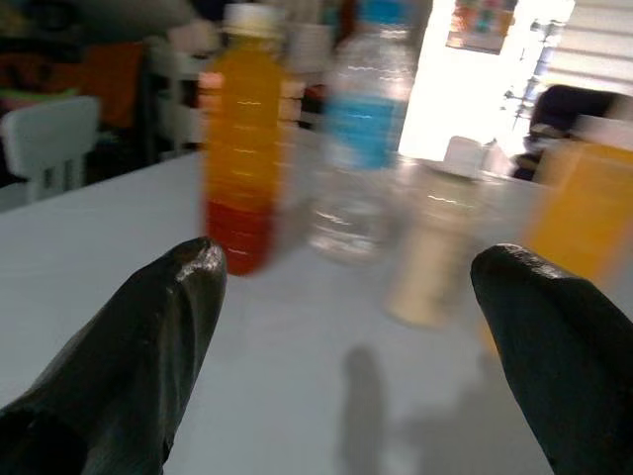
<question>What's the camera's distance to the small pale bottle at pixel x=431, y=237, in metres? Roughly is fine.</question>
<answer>0.24 metres</answer>
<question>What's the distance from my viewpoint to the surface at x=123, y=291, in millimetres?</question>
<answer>74 millimetres</answer>
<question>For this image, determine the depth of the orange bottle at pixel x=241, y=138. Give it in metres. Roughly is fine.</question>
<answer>0.28 metres</answer>
